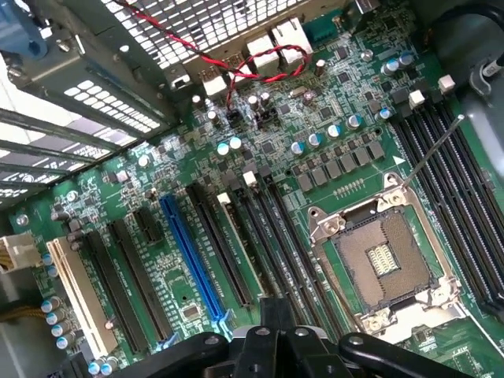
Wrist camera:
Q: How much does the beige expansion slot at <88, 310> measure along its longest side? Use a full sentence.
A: At full length, the beige expansion slot at <88, 310> measures close to 0.084 m.
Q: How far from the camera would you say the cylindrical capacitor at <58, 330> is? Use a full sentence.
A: Along the camera's viewing axis, the cylindrical capacitor at <58, 330> is 0.214 m out.
